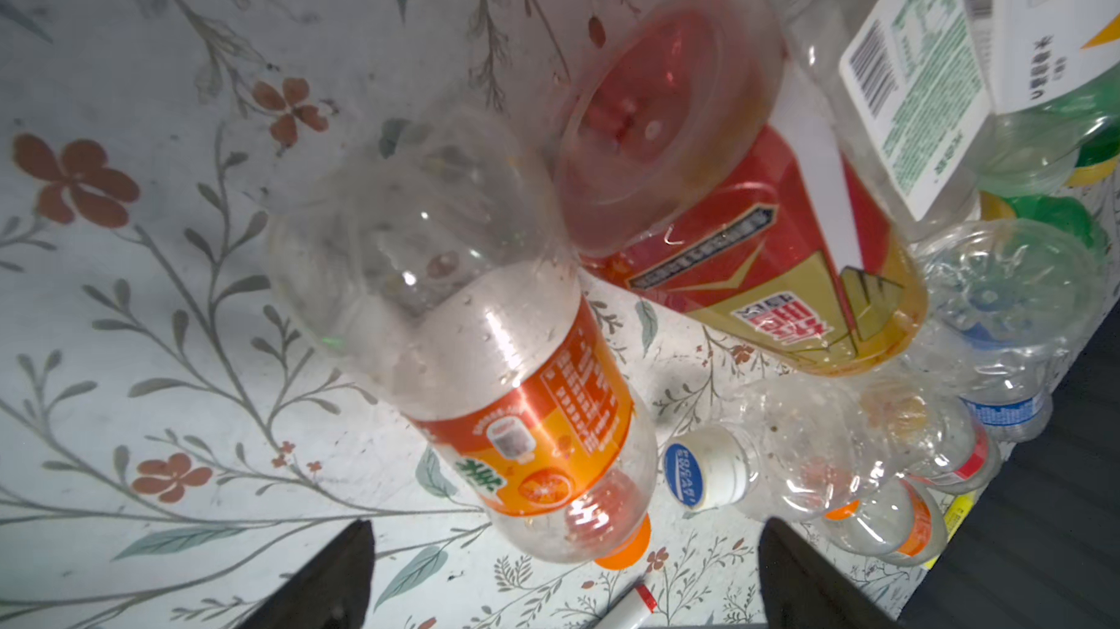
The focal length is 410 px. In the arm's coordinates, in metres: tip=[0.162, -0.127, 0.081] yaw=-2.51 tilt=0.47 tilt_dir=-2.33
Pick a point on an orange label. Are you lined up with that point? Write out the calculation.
Orange label: at (538, 426)
Spot straight below the gripper: (532, 496)
Offset right in the image ≈ 0.002 m
Offset up in the image ≈ 0.021 m
Image right, in the arm's axes = (cos(yaw), sin(yaw)) = (cos(-2.51), sin(-2.51)) = (-0.807, -0.590)
Image up, in the arm's axes = (-sin(yaw), cos(yaw)) = (0.590, -0.807)
Move = offset right · image right + offset up · image up = 0.002 · (-0.807, -0.590) + 0.021 · (0.590, -0.807) = (0.011, -0.018) m
Target = tip + move = (0.162, -0.127) + (0.011, -0.018) = (0.173, -0.145) m
Distance to move = √(0.011² + (-0.018)²) = 0.021 m
Lined up (within 0.02 m)? 0.021 ≥ 0.02, so no
